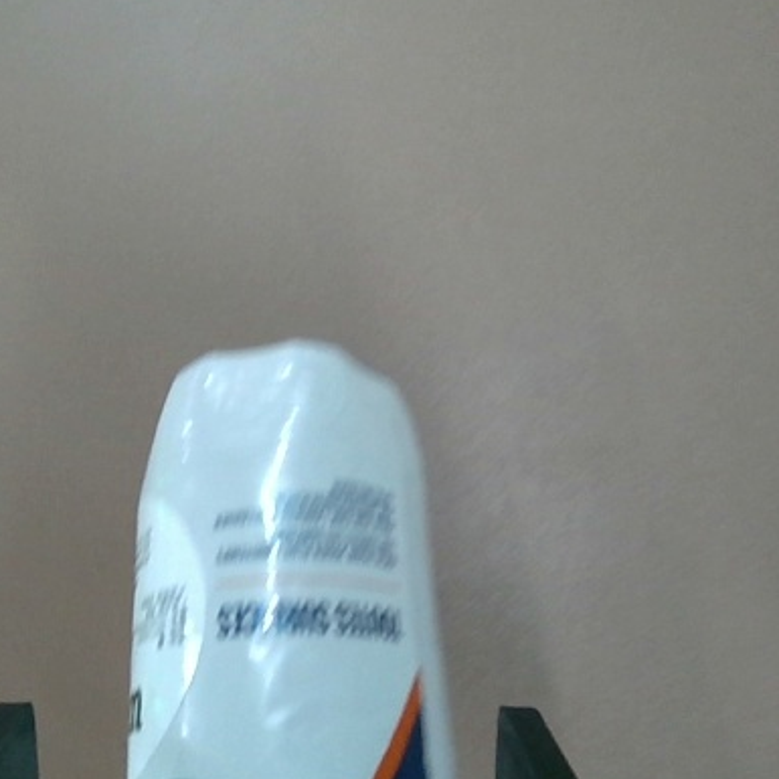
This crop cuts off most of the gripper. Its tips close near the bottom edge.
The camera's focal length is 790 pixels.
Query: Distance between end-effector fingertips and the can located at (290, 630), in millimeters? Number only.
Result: 32
